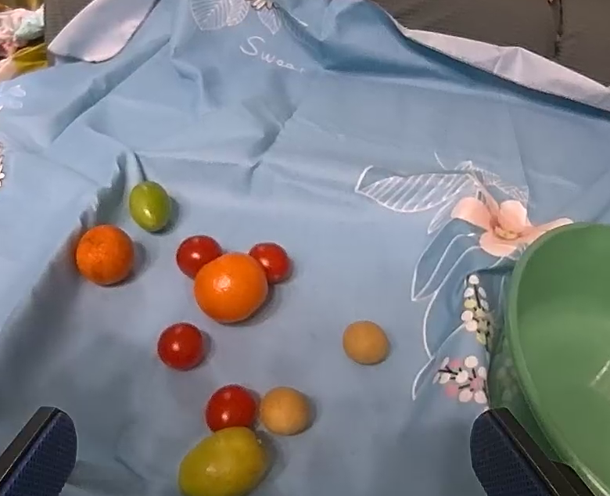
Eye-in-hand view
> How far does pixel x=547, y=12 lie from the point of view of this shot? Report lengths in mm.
I'd estimate 541 mm.
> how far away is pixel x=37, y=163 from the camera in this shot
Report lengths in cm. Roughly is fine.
About 40 cm from the camera.
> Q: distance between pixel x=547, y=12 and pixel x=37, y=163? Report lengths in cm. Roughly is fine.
Somewhere around 65 cm.
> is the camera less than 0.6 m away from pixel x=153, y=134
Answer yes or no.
Yes.
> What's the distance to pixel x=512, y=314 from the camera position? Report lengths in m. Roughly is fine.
The depth is 0.22 m.
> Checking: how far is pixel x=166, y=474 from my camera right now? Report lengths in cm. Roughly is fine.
It's 23 cm away.
